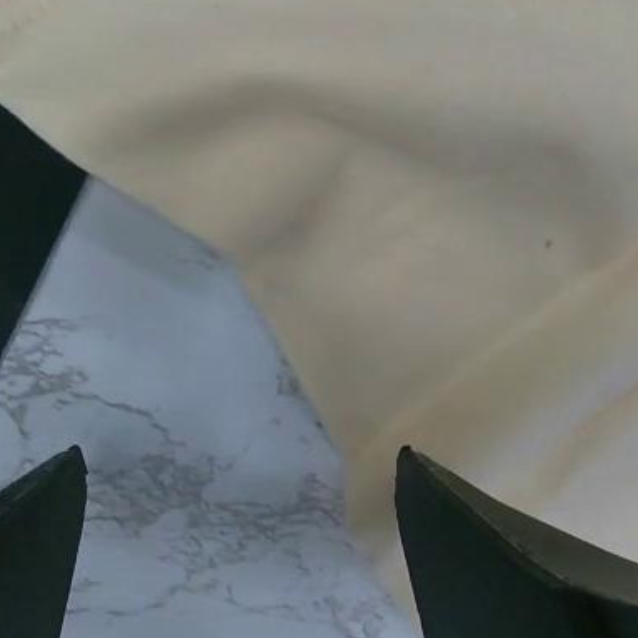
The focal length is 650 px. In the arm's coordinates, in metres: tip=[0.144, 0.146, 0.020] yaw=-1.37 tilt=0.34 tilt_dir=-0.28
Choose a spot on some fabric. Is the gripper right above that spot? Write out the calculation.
Fabric: at (518, 180)
Where the gripper would land: (229, 436)
Gap right in the picture ≈ 0.061 m
Gap up in the picture ≈ 0.061 m
Picture right, in the arm's axes = (cos(yaw), sin(yaw)) = (cos(-1.37), sin(-1.37)) = (0.199, -0.980)
Picture up, in the arm's axes = (-sin(yaw), cos(yaw)) = (0.980, 0.199)
Move = gap right × picture right + gap up × picture up = 0.061 × (0.199, -0.980) + 0.061 × (0.980, 0.199) = (0.072, -0.048) m
Target = tip + move = (0.144, 0.146) + (0.072, -0.048) = (0.216, 0.098) m
Length of the move = √(0.072² + (-0.048)²) = 0.087 m
Lined up (within 0.02 m)? 0.087 ≥ 0.02, so no
